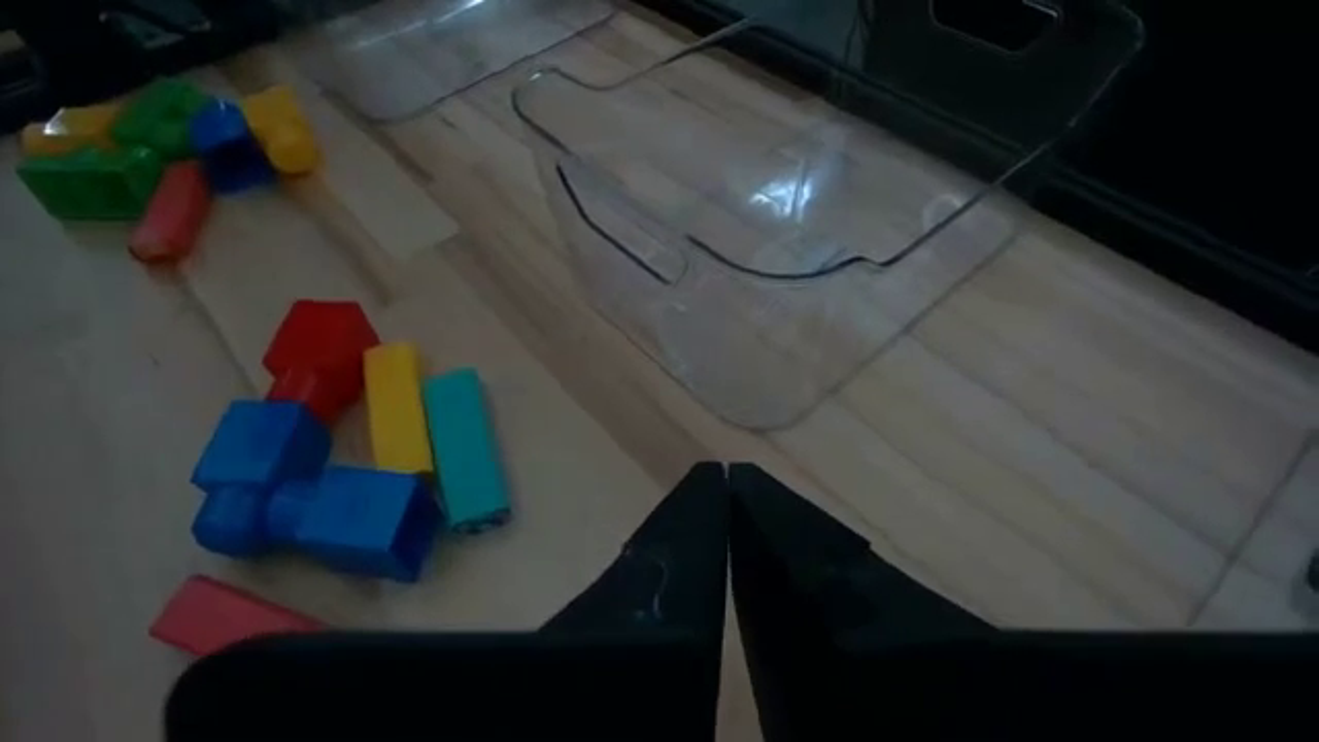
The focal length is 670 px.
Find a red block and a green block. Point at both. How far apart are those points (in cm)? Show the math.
Red block: pixel (161, 240), depth ≈ 36.7 cm
Green block: pixel (89, 184), depth ≈ 38.4 cm
Difference in the image plane ≈ 6.5 cm
Depth difference = 38.4 − 36.7 = 1.7 cm
Total distance = √(difference in the image plane² + depth difference²) = √(6.5² + 1.7²) = 6.7 cm
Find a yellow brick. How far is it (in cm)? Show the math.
Location: (400, 442)
Edges: (369, 412), (420, 405)
Span in pixels = √((420 − 369)² + (412 − 405)²) = 51 px
Actual span ≈ 2.2 cm
Depth = focal length × actual span / span in pixels = 670 × 2.2 / 51 = 28.9 cm
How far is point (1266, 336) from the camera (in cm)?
31.9
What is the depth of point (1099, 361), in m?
0.314
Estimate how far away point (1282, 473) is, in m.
0.277
